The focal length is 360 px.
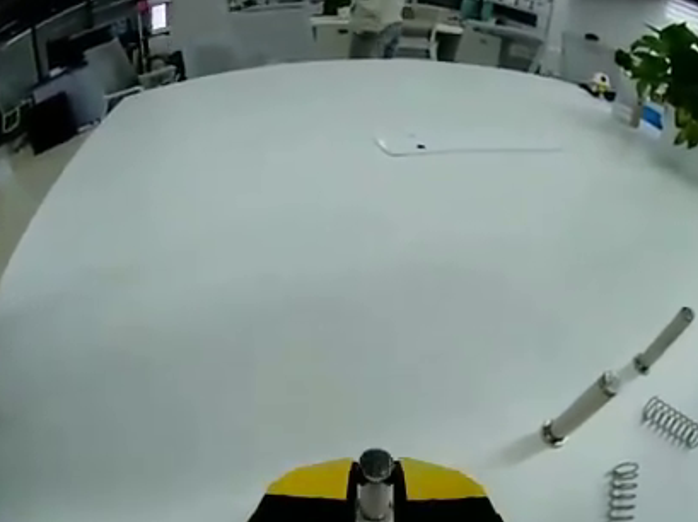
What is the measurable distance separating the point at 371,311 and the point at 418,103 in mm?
462

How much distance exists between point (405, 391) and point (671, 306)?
26.5 cm

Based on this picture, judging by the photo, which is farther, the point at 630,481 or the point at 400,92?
the point at 400,92

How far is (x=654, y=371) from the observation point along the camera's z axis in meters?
0.179

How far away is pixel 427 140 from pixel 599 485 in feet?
1.341

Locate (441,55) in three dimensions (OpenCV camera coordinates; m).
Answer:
(0.746, -1.803, 2.690)

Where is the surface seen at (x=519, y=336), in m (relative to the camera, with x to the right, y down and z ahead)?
(0.108, 0.047, 0.207)

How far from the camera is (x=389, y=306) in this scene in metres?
0.227

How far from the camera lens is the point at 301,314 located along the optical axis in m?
0.221

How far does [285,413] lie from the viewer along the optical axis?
17.1 cm

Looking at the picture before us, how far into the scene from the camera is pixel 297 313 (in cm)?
22.3

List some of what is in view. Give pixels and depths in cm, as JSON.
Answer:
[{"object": "tabletop", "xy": [273, 248], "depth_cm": 26.9}]

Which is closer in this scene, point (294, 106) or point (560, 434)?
point (560, 434)

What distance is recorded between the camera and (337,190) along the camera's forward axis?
0.332 m

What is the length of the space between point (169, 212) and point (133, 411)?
199 millimetres

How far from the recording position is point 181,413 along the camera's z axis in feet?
0.552

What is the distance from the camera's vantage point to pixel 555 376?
18.4 centimetres
